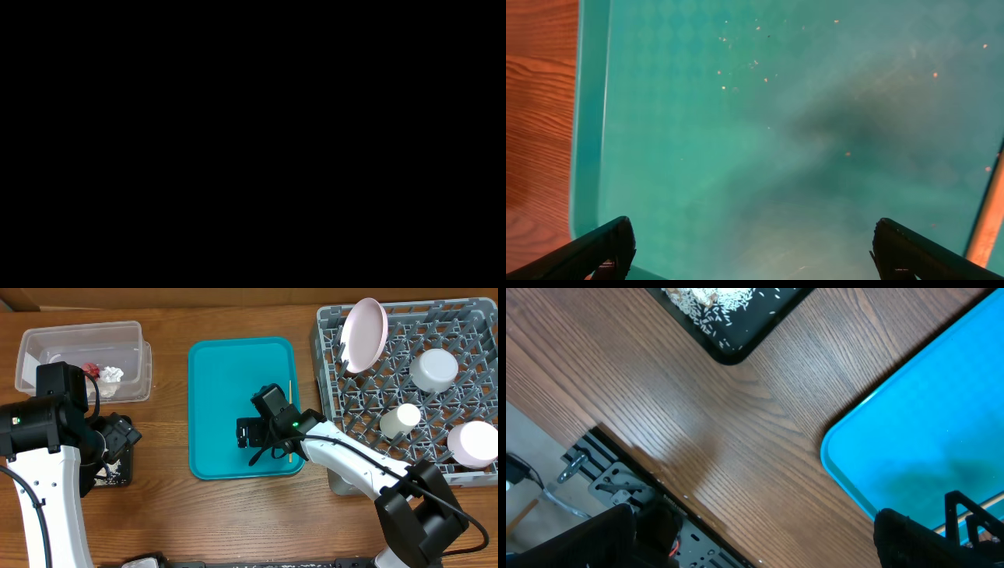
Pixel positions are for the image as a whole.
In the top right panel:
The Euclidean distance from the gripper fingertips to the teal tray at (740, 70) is 4in.
